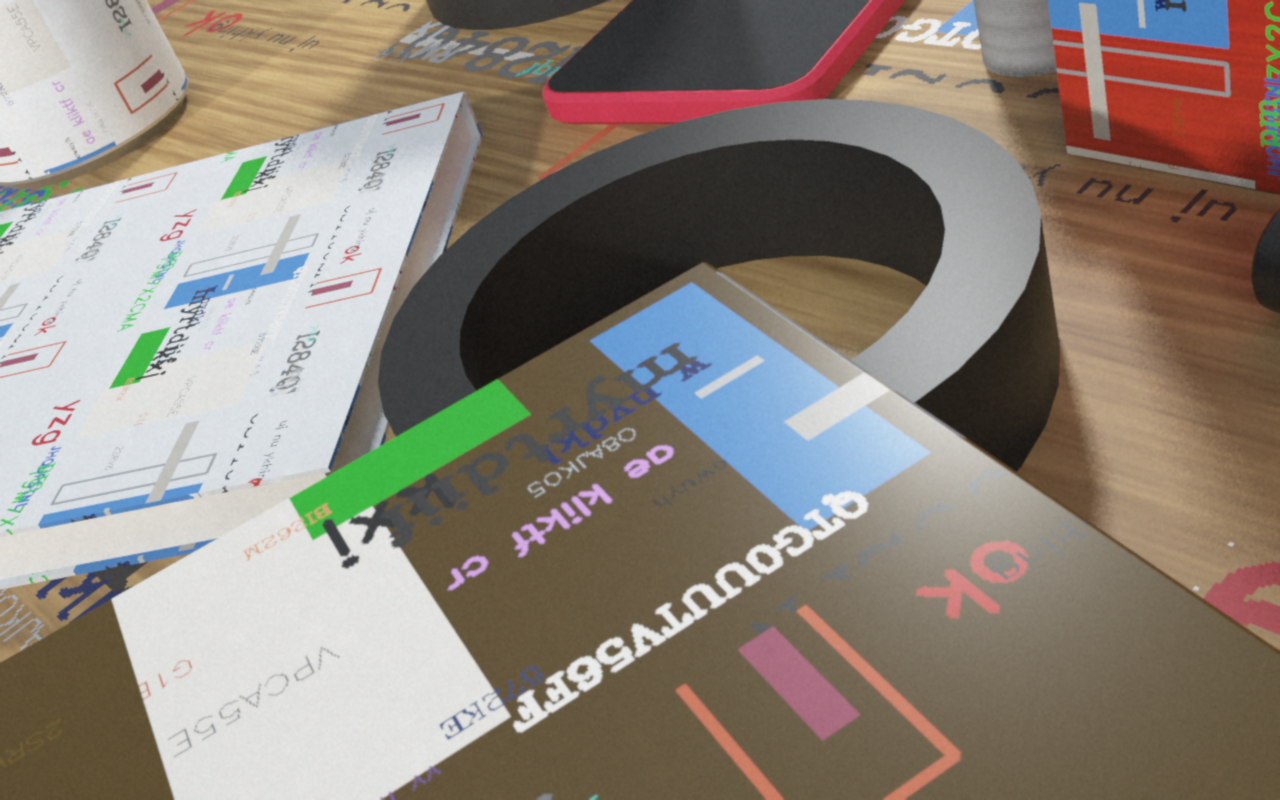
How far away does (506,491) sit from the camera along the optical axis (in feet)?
0.412

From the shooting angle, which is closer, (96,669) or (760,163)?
(96,669)

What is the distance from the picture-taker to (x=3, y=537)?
0.237 metres

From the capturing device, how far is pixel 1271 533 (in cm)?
17.1

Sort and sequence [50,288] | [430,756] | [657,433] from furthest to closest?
1. [50,288]
2. [657,433]
3. [430,756]

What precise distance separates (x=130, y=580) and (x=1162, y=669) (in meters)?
0.187

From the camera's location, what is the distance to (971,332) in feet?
0.590

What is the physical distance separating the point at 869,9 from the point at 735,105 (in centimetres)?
4.1

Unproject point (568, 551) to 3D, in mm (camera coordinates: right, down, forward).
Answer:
(-6, 13, 117)

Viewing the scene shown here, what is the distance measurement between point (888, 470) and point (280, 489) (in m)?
0.139

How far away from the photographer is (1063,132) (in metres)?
0.257

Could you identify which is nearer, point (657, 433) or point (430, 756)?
point (430, 756)

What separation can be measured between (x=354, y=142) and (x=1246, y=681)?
267 mm

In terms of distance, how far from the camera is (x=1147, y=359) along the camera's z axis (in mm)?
202

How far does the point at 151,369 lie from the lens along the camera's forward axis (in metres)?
0.264

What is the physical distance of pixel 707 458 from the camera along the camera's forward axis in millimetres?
121

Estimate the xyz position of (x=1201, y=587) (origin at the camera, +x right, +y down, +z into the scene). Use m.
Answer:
(0.068, 0.023, 0.168)

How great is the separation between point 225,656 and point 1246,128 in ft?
0.583

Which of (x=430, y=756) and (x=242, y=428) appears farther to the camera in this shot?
(x=242, y=428)

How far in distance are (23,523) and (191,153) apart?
6.83 inches

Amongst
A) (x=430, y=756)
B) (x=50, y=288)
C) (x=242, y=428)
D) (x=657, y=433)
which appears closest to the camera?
(x=430, y=756)

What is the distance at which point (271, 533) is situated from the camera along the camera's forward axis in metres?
0.131

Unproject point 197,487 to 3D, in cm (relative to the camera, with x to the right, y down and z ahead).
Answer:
(-7.2, 1.4, 22.7)
